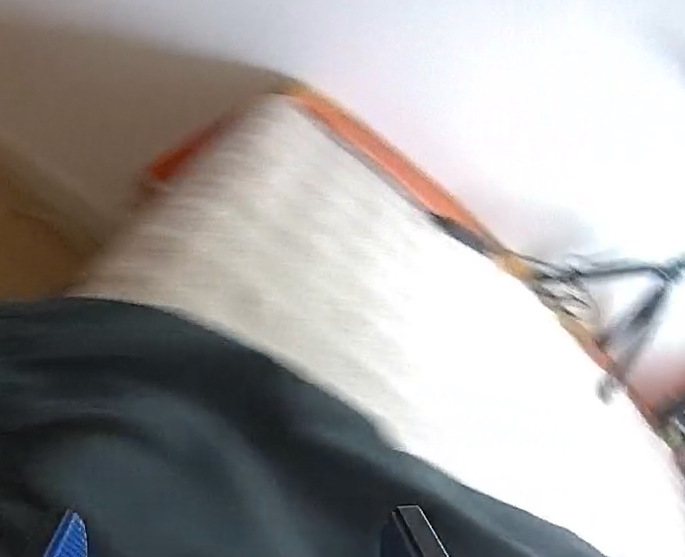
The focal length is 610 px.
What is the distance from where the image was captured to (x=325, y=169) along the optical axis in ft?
1.597

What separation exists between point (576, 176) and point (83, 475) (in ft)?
2.058

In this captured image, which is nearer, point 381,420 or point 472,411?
point 381,420

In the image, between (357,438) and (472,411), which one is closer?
(357,438)

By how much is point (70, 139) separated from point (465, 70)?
1.589 ft

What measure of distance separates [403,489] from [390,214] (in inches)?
11.47

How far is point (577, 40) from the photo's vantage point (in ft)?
1.888

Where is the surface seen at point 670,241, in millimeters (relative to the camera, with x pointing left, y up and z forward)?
(-410, 57, 677)

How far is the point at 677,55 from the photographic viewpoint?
56.1cm

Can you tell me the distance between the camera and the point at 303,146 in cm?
49.1

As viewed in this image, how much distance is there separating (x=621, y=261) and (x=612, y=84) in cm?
21.3

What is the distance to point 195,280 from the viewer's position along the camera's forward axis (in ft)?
0.975

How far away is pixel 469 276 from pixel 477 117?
204 millimetres

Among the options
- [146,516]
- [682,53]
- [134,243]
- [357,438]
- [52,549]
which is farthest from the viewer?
[682,53]

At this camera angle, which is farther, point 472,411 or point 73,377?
point 472,411

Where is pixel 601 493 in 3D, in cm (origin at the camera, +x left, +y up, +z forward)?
(-22.8, -17.2, 46.5)

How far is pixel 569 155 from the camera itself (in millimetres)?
647

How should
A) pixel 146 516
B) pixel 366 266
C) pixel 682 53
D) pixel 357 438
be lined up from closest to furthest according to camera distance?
pixel 146 516, pixel 357 438, pixel 366 266, pixel 682 53

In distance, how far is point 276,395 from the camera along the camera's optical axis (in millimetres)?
240

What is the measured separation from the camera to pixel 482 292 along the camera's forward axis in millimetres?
534

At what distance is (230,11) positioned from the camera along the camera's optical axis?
60.7 centimetres

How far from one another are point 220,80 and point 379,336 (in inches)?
16.22

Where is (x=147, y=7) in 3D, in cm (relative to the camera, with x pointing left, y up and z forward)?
(20.2, 30.9, 60.8)
